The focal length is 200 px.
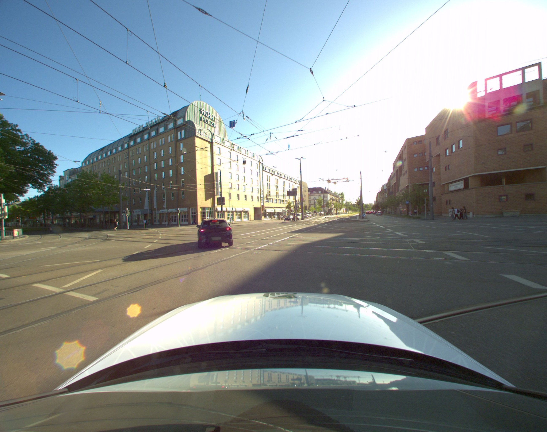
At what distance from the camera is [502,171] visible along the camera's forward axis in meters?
29.1

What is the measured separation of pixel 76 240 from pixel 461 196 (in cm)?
4960

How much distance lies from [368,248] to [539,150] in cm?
3775

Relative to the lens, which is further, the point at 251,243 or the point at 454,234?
the point at 454,234

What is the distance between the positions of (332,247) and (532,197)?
38804 millimetres

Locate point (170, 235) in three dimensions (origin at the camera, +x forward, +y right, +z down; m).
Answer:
(14.93, -7.82, 1.52)

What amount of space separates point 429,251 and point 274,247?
5695 millimetres

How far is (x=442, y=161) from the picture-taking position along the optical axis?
145 feet

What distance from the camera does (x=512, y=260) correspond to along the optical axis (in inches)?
223

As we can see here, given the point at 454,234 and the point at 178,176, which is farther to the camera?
the point at 178,176

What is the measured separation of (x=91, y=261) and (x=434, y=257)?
1099 cm

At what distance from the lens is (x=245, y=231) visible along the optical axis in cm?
1691

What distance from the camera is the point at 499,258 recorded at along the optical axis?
5.92m

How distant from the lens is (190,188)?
45.4 m

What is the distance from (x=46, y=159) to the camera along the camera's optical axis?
4107cm

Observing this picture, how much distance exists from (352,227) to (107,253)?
17177 mm

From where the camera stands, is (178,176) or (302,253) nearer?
(302,253)

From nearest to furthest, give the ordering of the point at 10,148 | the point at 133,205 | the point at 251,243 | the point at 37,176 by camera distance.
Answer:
1. the point at 251,243
2. the point at 10,148
3. the point at 37,176
4. the point at 133,205

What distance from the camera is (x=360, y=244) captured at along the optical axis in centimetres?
902

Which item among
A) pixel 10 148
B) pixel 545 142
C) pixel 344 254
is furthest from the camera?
pixel 10 148

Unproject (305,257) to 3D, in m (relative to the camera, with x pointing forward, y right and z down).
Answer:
(6.57, 0.89, 1.36)

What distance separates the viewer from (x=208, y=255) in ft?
24.5

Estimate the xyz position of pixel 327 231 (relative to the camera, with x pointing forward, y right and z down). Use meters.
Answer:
(14.87, 3.66, 1.22)
